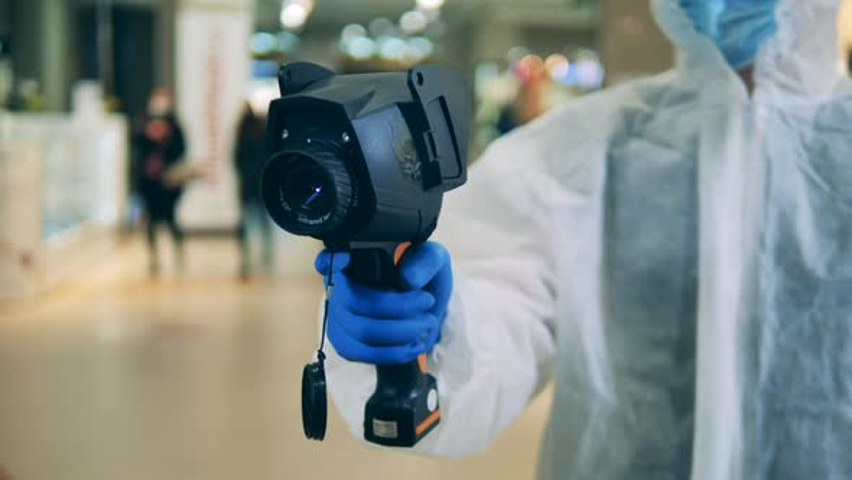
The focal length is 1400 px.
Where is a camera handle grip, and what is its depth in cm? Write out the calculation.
Pixel: (396, 382)
Edges: (374, 245), (407, 446)
Apparent size = √((407 − 374)² + (446 − 245)²) = 204 px
Real size ≈ 14.2 cm
Depth = focal length × real size ÷ apparent size = 1400 × 14.2 ÷ 204 = 97.5 cm
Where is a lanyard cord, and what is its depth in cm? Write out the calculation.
Pixel: (325, 307)
Edges: (321, 362), (332, 252)
Apparent size = √((332 − 321)² + (362 − 252)²) = 111 px
Real size ≈ 7.4 cm
Depth = focal length × real size ÷ apparent size = 1400 × 7.4 ÷ 111 = 93.3 cm
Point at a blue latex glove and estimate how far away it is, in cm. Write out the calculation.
Pixel: (389, 310)
Edges: (328, 336), (451, 281)
Apparent size = √((451 − 328)² + (336 − 281)²) = 135 px
Real size ≈ 9.3 cm
Depth = focal length × real size ÷ apparent size = 1400 × 9.3 ÷ 135 = 96.4 cm
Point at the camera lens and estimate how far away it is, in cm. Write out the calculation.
Pixel: (306, 191)
Edges: (263, 174), (350, 207)
Apparent size = √((350 − 263)² + (207 − 174)²) = 93 px
Real size ≈ 5.8 cm
Depth = focal length × real size ÷ apparent size = 1400 × 5.8 ÷ 93 = 87.3 cm
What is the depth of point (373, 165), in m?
0.88
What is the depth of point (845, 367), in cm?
102.5
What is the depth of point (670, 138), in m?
1.12
